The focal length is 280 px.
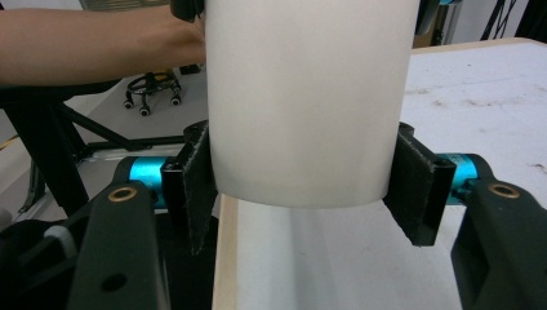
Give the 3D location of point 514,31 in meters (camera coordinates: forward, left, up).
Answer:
(1.195, -1.032, 0.526)

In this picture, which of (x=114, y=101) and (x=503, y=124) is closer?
(x=503, y=124)

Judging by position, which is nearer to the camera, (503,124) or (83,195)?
(503,124)

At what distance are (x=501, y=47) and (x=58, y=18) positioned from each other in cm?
66.1

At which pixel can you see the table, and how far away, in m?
(490,91), 0.356 m

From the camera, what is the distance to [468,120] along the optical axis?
0.304 metres

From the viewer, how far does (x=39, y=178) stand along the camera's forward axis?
120.2 centimetres

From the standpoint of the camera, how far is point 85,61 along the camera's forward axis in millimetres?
309

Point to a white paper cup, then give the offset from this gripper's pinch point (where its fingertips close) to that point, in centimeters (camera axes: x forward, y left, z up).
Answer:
(308, 97), offset (-5.3, 0.1, 1.9)

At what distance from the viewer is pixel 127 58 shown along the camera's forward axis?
30.5cm

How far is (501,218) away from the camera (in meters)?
0.056

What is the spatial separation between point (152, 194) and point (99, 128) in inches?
62.52

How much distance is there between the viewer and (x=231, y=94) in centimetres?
6.4

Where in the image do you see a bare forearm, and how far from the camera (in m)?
[97, 44], 0.300 m

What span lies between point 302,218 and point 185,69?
8.103 feet

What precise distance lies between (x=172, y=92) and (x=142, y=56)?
1.967m

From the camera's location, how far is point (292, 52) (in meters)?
0.057

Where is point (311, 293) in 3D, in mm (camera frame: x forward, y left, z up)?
(168, -23, -84)

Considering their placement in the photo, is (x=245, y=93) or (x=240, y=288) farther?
(x=240, y=288)

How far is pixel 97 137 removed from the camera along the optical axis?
1597 millimetres
